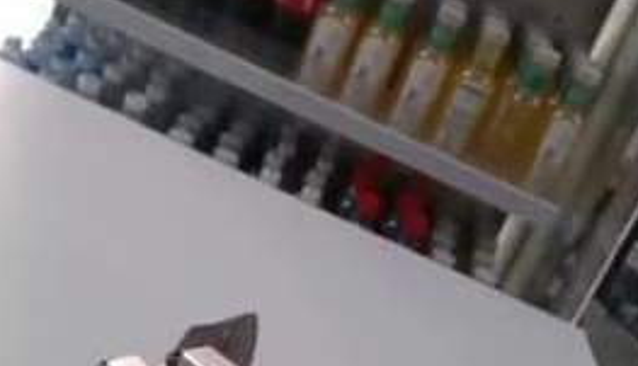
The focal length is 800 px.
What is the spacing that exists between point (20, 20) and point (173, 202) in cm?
138.5

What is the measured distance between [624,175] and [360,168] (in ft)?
1.414

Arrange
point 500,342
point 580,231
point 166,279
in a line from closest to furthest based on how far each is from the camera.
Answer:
point 166,279
point 500,342
point 580,231

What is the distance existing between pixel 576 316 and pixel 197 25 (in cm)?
66.5

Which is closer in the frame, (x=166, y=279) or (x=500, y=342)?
(x=166, y=279)

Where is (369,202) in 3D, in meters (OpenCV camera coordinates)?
(0.078, 0.027, 1.193)

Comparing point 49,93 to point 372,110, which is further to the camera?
point 372,110

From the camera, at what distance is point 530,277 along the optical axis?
1.159 meters

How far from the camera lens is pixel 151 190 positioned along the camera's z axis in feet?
1.827

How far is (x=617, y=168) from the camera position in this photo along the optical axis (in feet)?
3.371

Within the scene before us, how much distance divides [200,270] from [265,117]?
0.899m

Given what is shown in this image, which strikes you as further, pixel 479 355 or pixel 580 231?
pixel 580 231

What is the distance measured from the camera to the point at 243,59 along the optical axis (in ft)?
3.695

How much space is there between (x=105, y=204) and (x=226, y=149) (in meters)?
0.724

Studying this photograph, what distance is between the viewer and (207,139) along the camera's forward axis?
126.6cm

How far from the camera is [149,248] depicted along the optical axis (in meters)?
0.494

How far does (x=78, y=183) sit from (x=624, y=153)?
0.736m

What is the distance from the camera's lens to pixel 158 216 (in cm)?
53.3

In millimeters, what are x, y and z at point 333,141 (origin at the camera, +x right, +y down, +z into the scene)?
(27, -71, 1362)

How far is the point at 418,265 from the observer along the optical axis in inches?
24.27

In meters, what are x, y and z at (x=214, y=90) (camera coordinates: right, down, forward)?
(-0.174, -0.158, 1.369)

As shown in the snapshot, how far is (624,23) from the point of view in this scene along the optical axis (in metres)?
1.324

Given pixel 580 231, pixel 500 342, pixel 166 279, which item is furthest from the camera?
pixel 580 231
